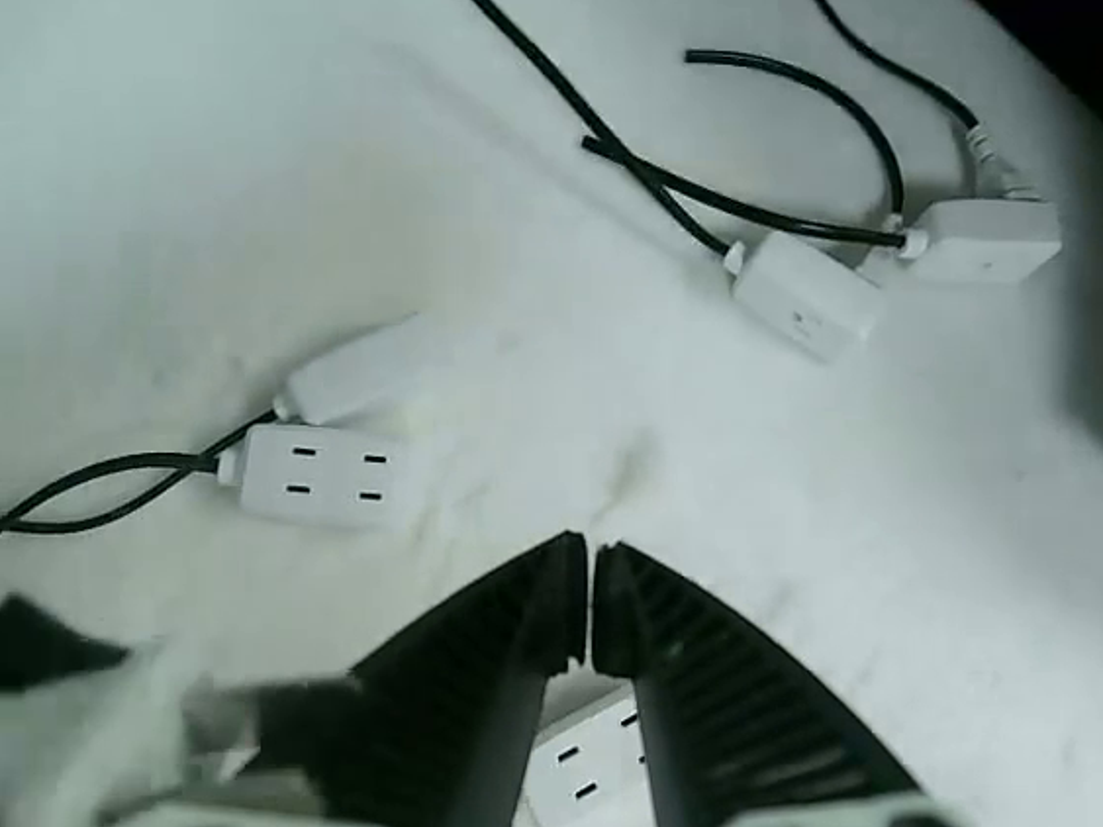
Estimate the actual length of the small white plug located at (x=292, y=471). I need it in centimetres. Number only. -> 6
need width of the small white plug located at (x=292, y=471)
I need it in centimetres. Number only. -> 3
Camera distance of the small white plug located at (x=292, y=471) (centimetres)? Number only. -> 29
the depth at the white outlet block located at (x=588, y=755) (centimetres)? Number only. -> 28
